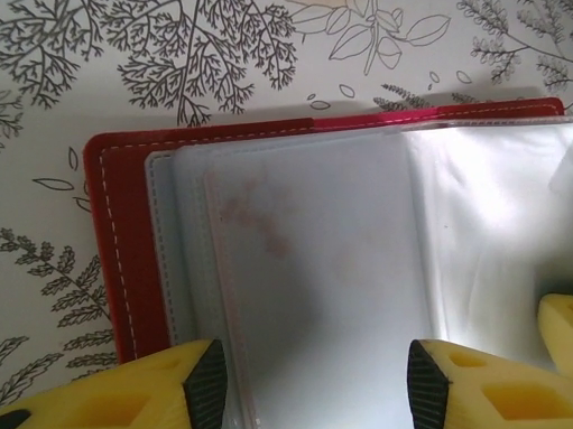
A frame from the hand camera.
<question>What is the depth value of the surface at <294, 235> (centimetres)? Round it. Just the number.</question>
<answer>11</answer>
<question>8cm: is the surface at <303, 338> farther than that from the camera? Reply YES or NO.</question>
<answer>YES.</answer>
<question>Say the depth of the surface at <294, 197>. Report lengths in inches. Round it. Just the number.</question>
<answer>4</answer>
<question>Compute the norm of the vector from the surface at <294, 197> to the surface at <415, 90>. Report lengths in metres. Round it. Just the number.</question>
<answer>0.06</answer>
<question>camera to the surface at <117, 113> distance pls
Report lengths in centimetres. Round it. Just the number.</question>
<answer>10</answer>
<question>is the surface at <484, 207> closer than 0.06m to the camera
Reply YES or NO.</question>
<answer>NO.</answer>
